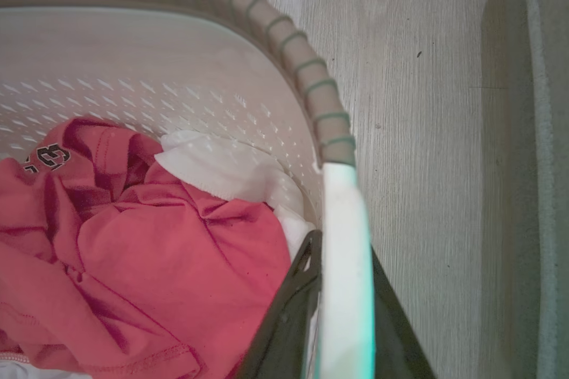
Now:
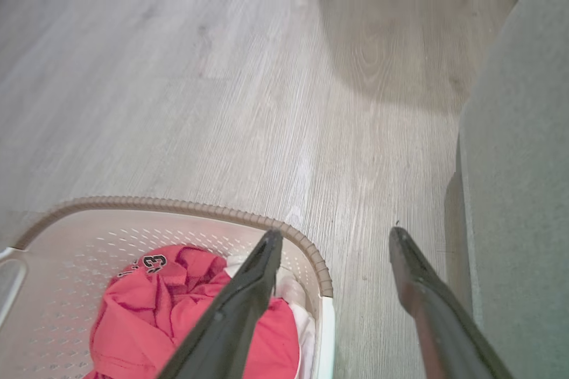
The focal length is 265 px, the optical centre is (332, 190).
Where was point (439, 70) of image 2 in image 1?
out of view
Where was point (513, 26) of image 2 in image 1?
out of view
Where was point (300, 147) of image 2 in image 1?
out of view
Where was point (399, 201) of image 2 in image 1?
[421, 27]
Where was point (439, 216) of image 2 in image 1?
[476, 42]
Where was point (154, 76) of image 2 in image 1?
out of view
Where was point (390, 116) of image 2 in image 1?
out of view
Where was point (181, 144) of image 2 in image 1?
out of view
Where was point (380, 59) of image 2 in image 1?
out of view
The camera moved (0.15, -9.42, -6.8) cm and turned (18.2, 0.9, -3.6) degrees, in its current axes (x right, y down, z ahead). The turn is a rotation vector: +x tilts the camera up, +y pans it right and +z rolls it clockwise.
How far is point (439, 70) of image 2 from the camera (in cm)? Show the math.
In image 1: out of view, so can't triangulate
Depth by eye ~ 54.3 cm
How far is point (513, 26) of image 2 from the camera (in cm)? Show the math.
In image 1: out of view, so can't triangulate
Depth by eye ~ 22.4 cm
